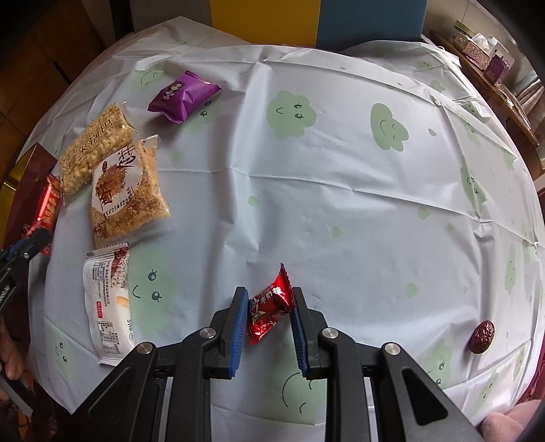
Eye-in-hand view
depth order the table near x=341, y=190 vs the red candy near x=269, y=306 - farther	the table
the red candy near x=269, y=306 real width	1.9 cm
